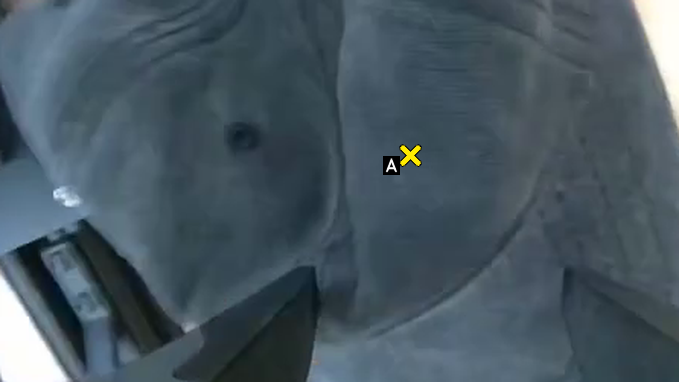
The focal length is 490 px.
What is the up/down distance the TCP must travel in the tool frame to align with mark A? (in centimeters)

Up by 2.7 cm

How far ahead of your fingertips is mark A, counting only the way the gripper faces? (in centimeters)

1.7 cm

